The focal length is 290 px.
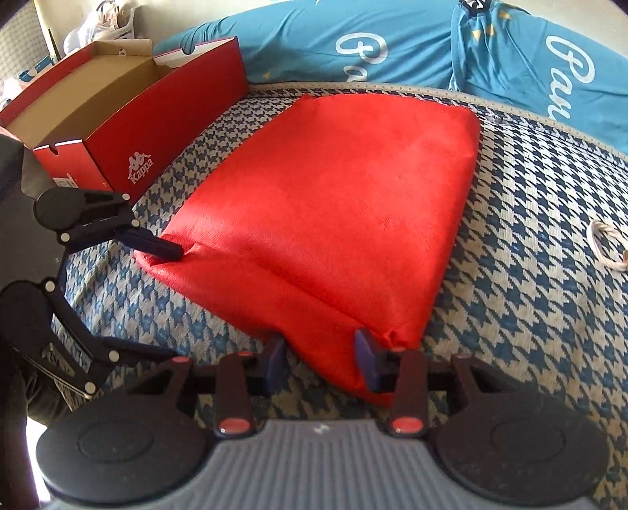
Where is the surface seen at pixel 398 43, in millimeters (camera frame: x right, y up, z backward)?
(111, 328, -315)

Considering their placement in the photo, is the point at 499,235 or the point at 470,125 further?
the point at 470,125

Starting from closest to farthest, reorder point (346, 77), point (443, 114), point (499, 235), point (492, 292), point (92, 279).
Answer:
point (492, 292) < point (499, 235) < point (92, 279) < point (443, 114) < point (346, 77)

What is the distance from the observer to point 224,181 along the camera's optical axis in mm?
269

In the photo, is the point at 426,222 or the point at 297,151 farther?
the point at 297,151

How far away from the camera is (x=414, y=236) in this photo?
18.8 cm

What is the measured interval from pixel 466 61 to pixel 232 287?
40.5 centimetres

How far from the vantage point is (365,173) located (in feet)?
0.78

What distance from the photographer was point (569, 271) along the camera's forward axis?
0.17m

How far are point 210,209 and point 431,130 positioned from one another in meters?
0.23

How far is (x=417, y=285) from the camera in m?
0.17

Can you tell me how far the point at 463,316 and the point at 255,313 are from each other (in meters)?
0.13

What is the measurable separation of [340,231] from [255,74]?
42.3 cm

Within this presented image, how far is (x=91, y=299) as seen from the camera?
226 mm

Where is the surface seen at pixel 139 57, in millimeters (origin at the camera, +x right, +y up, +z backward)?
(-397, 469, -415)

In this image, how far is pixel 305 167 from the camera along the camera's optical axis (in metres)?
0.26

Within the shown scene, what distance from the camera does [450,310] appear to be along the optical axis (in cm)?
17.2

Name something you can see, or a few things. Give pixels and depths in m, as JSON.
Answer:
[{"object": "red bag", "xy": [333, 204], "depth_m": 0.222}, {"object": "checked cushion", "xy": [530, 314], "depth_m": 0.160}, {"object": "red shoebox", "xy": [129, 129], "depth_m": 0.265}]
